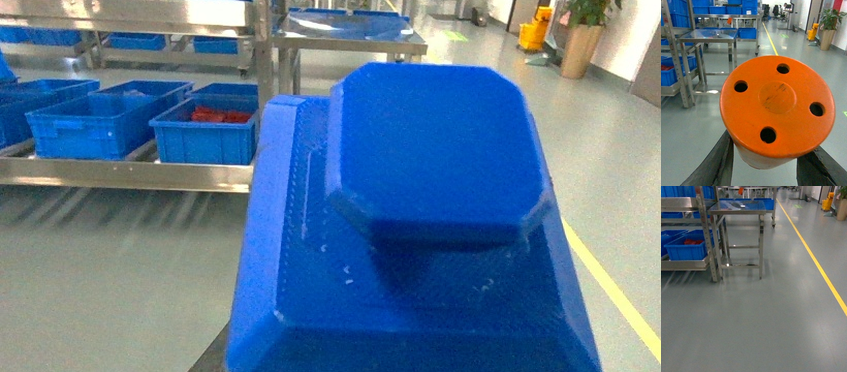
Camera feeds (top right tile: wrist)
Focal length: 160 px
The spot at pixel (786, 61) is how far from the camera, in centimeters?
Looks like 7.1 cm.
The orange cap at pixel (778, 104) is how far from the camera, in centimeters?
Looks like 6.3 cm.
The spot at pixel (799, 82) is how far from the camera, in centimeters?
Looks like 6.7 cm.
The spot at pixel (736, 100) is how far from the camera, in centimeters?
Looks like 6.5 cm.
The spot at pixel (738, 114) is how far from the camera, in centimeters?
Looks like 6.2 cm.
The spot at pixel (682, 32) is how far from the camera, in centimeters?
Looks like 164.3 cm.
